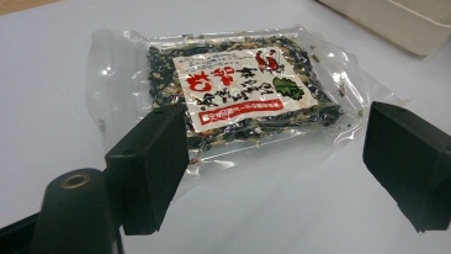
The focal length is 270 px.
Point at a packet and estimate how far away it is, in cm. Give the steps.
Position in the image: (268, 85)
Opposite edges: (86, 103), (392, 97)
Apparent size = √((392 - 86)² + (103 - 97)²) = 306 px
Actual size ≈ 30.9 cm
Distance from the camera = focal length × actual size / apparent size = 270 × 30.9 / 306 = 27.3 cm
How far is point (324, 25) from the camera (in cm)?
38.7
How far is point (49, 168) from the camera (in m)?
0.197
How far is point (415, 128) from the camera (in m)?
0.082
